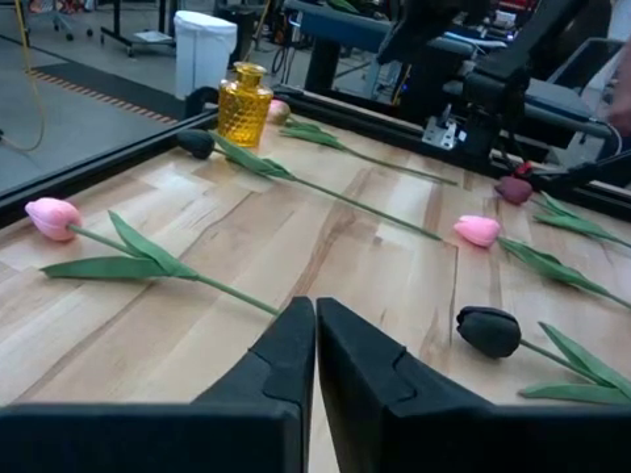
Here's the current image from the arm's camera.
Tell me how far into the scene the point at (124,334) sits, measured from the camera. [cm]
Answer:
Looks like 26.8cm.
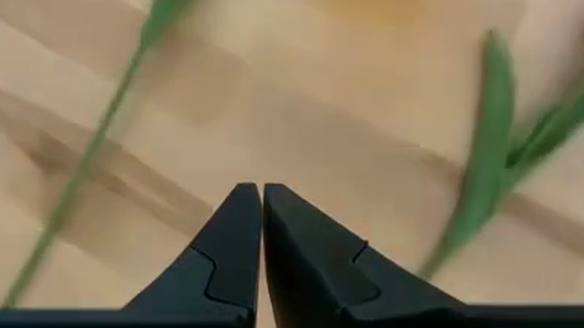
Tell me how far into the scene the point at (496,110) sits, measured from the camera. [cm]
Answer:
Looks like 24.3cm.
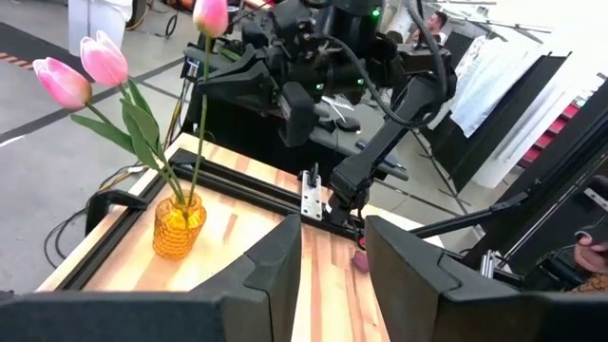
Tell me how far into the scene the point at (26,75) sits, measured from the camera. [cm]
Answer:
Looks like 223.5cm.
